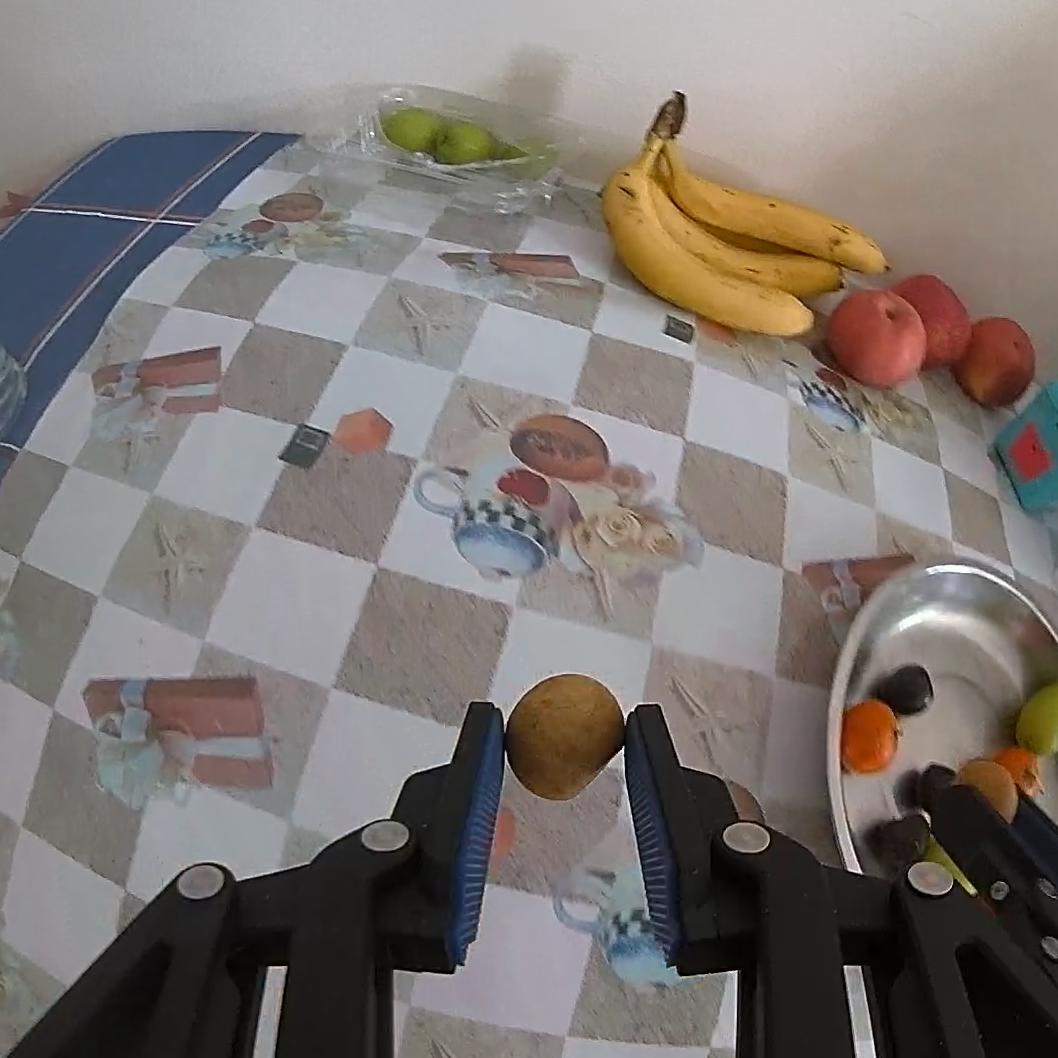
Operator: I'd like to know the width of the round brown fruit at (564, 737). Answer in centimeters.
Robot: ~2.6 centimeters
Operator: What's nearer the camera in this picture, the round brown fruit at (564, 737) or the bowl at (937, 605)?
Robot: The round brown fruit
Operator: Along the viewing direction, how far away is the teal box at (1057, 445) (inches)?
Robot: ~13.3 inches
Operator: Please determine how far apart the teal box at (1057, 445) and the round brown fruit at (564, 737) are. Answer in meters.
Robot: ~0.447 meters
